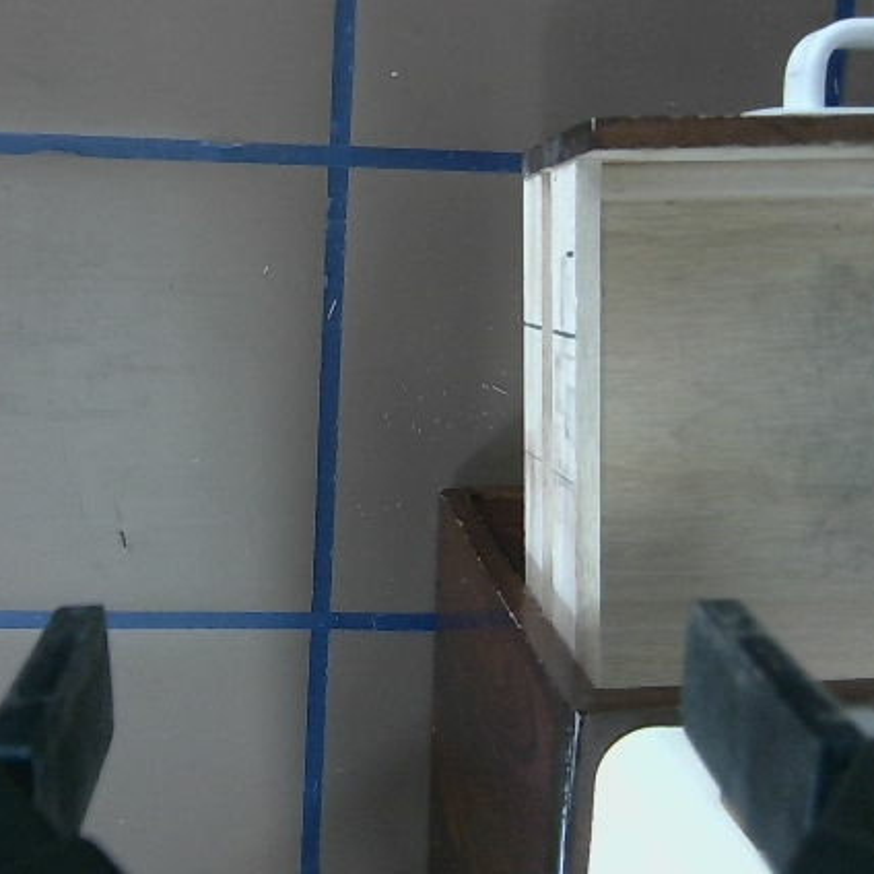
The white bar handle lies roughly 10.8 inches from the fingertips.
